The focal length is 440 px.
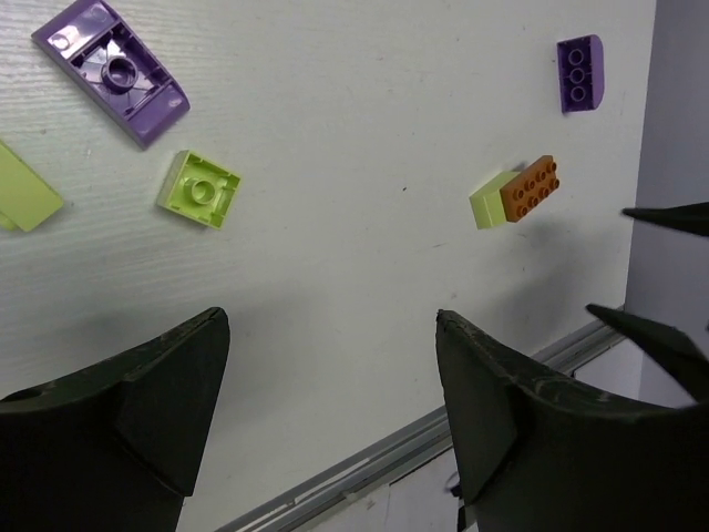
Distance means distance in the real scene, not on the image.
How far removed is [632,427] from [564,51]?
450mm

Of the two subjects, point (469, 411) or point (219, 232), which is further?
point (219, 232)

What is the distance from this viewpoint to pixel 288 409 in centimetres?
31.1

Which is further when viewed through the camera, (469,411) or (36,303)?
(36,303)

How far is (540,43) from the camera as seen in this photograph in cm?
38.2

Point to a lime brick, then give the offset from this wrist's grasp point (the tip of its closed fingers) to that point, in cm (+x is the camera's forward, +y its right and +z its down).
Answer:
(199, 188), offset (8.2, -7.3, -6.0)

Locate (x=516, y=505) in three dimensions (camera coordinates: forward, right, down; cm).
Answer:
(7.8, 3.1, 4.3)

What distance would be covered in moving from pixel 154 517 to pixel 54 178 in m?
0.178

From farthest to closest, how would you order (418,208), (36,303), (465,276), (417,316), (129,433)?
(465,276)
(417,316)
(418,208)
(36,303)
(129,433)

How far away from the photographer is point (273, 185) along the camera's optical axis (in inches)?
10.64

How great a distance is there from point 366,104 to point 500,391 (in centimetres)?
25.2

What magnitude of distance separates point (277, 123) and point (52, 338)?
170 millimetres

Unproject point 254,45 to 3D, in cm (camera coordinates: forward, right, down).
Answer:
(24.6, -5.2, -12.8)

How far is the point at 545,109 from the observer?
405mm

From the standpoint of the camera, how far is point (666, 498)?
0.150 ft

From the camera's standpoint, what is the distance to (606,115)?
46.5 centimetres

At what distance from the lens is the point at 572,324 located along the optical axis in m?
0.517

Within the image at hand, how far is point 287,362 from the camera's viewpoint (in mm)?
303
